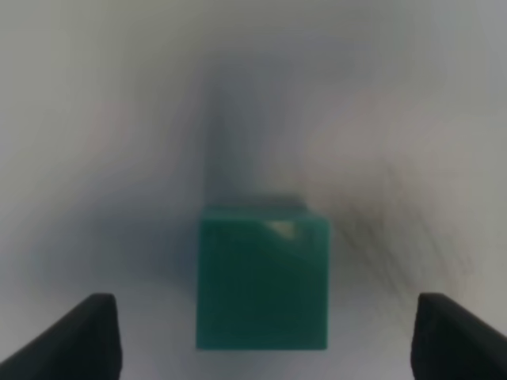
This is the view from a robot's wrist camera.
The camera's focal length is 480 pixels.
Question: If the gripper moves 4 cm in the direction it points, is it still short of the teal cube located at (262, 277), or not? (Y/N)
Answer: N

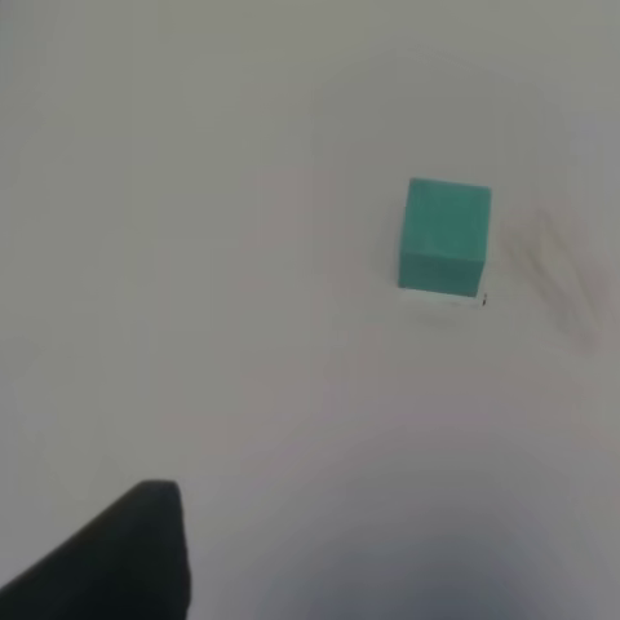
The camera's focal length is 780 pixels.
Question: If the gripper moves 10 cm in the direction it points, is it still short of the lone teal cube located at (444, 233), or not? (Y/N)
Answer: Y

